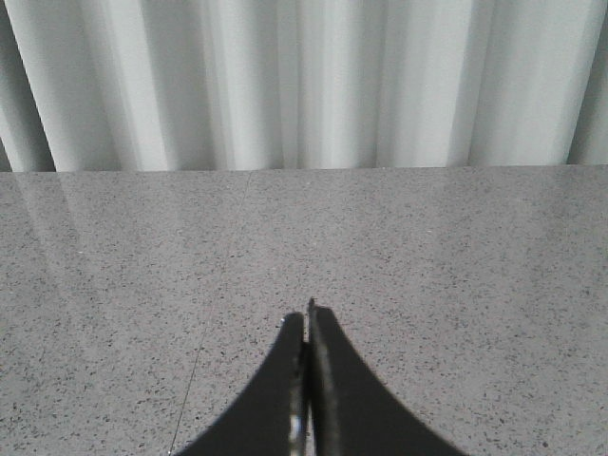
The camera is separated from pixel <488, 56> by 62.0 cm.
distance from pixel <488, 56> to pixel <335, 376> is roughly 63.6 cm
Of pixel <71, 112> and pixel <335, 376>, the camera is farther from pixel <71, 112>.
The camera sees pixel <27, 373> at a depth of 35.5 cm.
